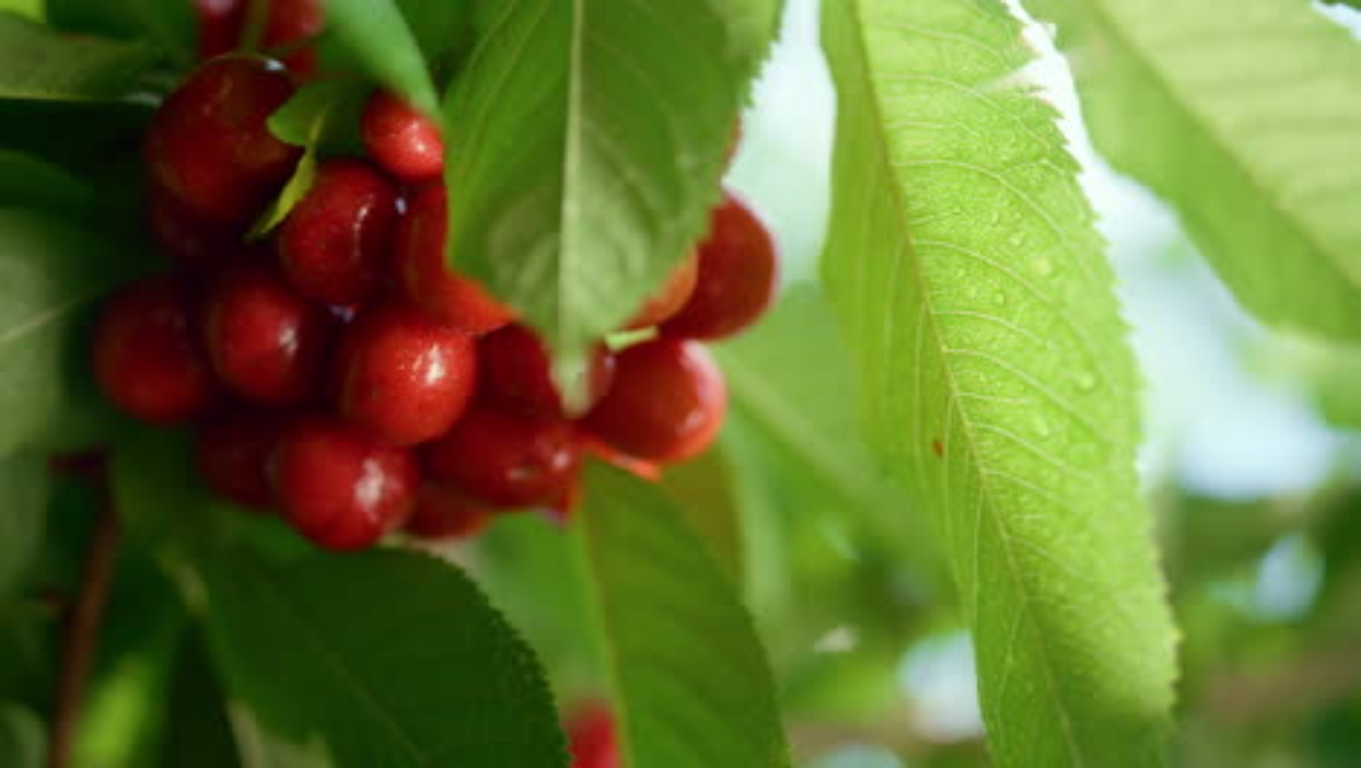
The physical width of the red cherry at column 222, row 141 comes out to 2.3 centimeters.
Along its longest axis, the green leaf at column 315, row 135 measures 2.4 centimeters.
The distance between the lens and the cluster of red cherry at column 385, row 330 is 32.1 centimeters.
